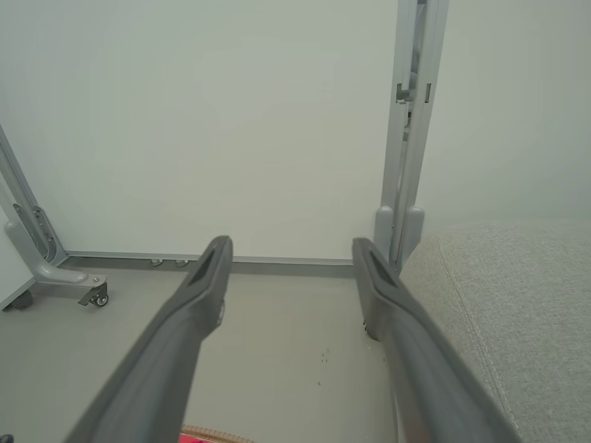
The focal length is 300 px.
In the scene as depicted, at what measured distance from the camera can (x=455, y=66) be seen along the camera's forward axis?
0.562 m

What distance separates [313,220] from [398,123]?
0.954ft

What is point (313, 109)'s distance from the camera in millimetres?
627

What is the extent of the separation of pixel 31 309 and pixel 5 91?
58.3cm

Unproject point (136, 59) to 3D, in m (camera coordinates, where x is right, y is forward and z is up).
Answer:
(-0.334, 0.608, 0.340)

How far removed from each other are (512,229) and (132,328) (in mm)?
803

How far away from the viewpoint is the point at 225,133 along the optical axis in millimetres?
670

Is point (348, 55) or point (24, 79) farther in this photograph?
point (24, 79)

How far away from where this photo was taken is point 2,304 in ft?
2.299

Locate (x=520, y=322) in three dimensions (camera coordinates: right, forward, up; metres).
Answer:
(0.205, 0.281, -0.092)

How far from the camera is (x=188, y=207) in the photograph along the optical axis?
30.50 inches

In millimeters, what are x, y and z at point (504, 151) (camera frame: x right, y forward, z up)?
(425, 626, 142)

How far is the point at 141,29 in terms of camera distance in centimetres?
57.8

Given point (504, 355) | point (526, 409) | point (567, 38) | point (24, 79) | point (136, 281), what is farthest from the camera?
point (136, 281)

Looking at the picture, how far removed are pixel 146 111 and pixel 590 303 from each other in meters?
0.785

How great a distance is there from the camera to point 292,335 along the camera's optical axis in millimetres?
691

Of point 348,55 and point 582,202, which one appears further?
point 582,202

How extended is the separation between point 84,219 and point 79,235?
6.6 cm

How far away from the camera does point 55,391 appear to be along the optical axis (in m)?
0.592

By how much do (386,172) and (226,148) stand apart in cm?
36.5

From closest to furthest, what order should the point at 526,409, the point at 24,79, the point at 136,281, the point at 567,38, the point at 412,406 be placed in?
the point at 412,406, the point at 526,409, the point at 567,38, the point at 24,79, the point at 136,281

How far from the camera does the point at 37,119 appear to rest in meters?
0.692
